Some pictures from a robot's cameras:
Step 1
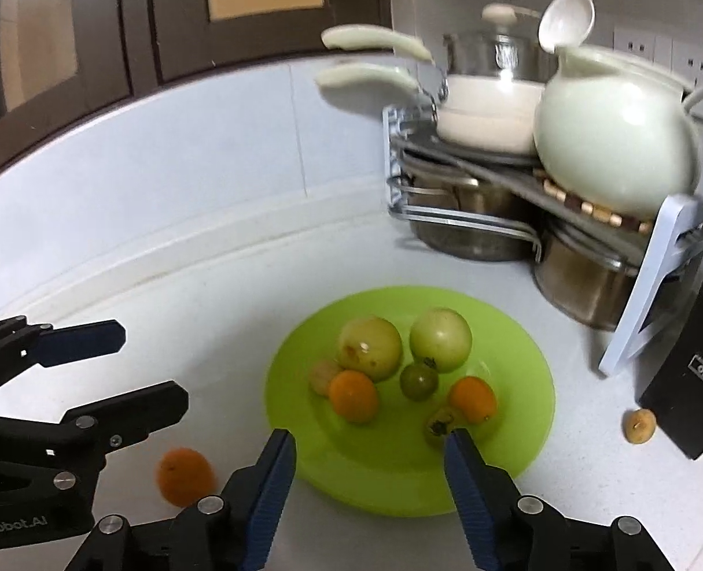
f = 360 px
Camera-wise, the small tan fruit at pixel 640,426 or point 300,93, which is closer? The small tan fruit at pixel 640,426
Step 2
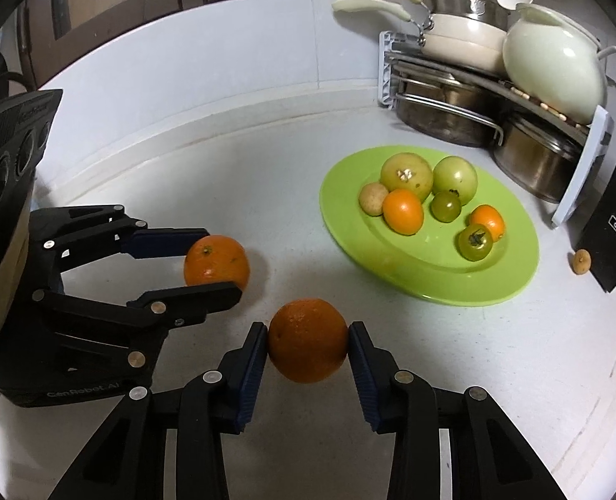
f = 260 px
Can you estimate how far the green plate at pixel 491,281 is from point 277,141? 0.330m
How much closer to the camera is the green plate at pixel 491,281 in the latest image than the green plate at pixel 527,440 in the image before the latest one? 0.041m
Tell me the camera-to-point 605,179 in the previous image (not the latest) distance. 0.205m
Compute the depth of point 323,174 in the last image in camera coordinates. 0.285m
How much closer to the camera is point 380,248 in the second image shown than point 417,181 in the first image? 0.223m
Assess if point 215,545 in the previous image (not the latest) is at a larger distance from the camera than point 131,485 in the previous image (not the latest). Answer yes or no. No
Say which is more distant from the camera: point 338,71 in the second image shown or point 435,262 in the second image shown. Point 338,71 in the second image shown
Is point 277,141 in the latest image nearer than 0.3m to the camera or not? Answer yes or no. No
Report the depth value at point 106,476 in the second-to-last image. 0.211m
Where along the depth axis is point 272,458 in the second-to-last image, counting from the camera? 0.090m
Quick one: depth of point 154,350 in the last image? 0.084m
